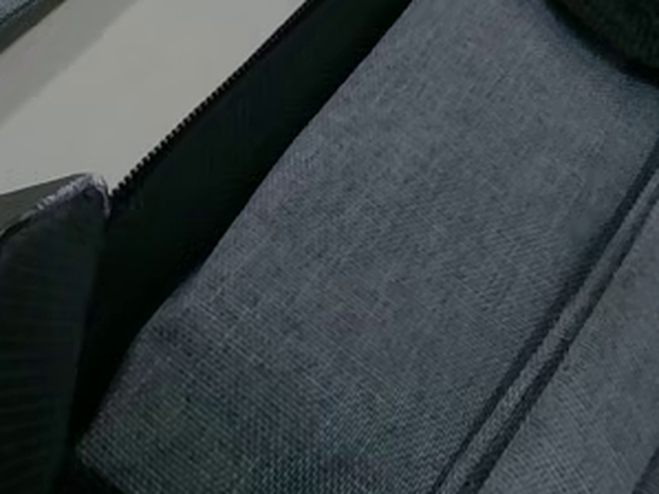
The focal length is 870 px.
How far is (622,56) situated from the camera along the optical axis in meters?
0.14

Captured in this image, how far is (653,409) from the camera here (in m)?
0.12

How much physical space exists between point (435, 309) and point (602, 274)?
0.03 meters

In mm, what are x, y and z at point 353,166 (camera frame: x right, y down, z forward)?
(3, -11, 116)

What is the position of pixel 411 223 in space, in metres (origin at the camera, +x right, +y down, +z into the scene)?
(0.011, -0.003, 0.116)

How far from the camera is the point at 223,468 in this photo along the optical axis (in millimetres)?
100

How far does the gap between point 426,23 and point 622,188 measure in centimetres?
3.9

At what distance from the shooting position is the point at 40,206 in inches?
3.28

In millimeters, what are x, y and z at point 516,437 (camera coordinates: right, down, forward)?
(23, 23, 109)

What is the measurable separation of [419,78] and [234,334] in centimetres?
4.8

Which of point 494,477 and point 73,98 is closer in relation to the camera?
point 494,477

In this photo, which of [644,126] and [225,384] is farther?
[644,126]

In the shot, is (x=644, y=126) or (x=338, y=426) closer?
(x=338, y=426)

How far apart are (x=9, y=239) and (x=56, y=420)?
2.0 centimetres

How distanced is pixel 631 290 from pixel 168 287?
6.3 cm

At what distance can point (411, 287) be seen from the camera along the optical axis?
113 millimetres

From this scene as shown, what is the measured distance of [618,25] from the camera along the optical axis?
0.14 meters

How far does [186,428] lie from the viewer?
0.10 meters

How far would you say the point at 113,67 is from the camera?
0.15m

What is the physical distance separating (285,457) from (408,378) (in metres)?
0.02

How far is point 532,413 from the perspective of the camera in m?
0.11
